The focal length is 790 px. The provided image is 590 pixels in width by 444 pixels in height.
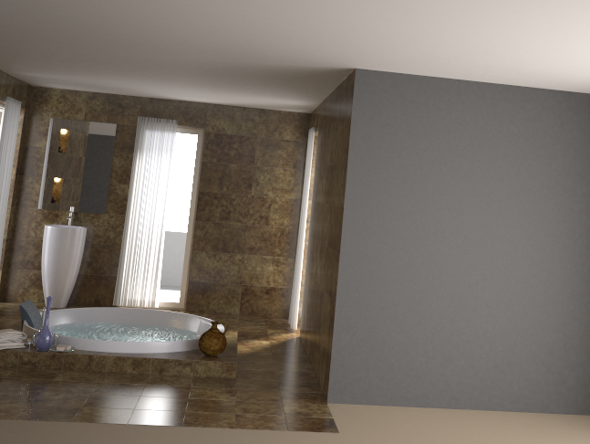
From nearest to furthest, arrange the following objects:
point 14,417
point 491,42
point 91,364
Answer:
1. point 491,42
2. point 14,417
3. point 91,364

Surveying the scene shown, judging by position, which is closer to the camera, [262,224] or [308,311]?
[308,311]

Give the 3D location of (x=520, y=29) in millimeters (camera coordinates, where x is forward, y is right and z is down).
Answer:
(4160, 1239, -1045)

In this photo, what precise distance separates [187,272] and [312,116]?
7.90ft

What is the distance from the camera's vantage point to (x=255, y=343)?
26.7ft

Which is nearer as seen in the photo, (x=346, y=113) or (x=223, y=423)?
(x=223, y=423)

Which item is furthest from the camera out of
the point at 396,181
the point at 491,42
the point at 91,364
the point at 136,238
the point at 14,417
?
the point at 136,238

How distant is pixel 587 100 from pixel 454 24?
247 cm

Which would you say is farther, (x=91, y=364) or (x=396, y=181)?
(x=91, y=364)

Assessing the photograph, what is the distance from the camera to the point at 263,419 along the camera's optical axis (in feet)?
18.3

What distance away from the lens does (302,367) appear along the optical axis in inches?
284

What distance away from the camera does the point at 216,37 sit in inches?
208

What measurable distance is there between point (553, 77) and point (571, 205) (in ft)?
3.76

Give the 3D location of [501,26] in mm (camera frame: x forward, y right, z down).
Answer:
(4117, 1120, -1054)

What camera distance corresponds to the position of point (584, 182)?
20.3ft

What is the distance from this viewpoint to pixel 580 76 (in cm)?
541

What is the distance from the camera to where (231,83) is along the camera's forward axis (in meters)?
7.64

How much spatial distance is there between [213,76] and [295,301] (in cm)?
292

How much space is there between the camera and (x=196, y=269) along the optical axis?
9.80 metres

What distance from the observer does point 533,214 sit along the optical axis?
6153 mm

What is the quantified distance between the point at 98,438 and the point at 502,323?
301cm

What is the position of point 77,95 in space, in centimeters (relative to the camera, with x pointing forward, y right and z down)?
(961, -260, -153)

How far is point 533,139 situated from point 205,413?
3163mm
